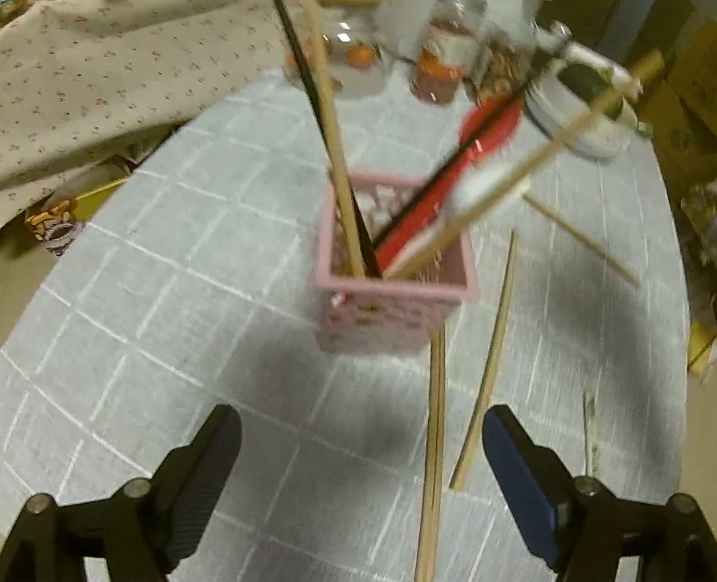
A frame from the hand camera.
**Question:** Estimate how far the surface at [451, 475] lies from the surface at [238, 526] in the physical scene. Answer in centimeters.
**Answer:** Around 14.2cm.

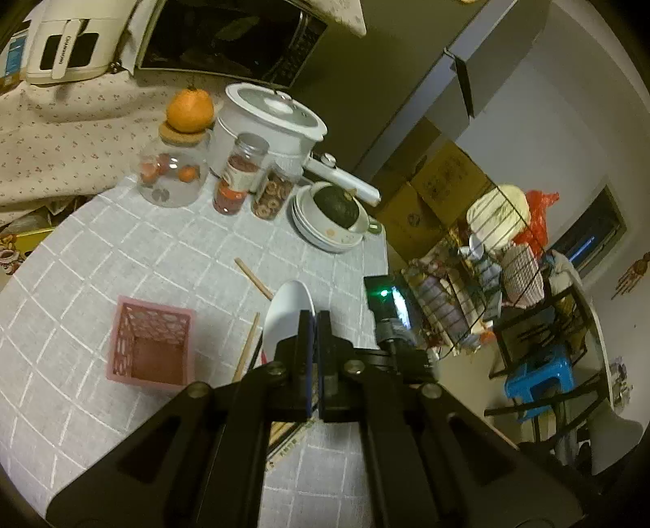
**Question:** Estimate how far the surface at [393, 182] lies from the surface at [224, 64] in the physical scene. Answer in centimeters.
**Answer:** Around 80.0cm.

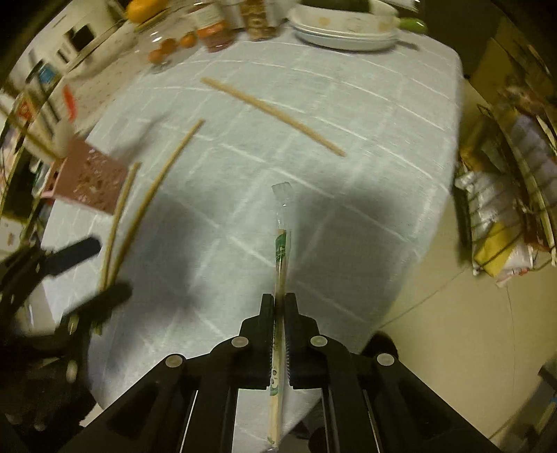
**Question:** Estimate how far the surface at [166, 368] lies from the surface at [259, 221] in the physical scene. Answer in centimeters.
**Answer:** Around 13.6cm.

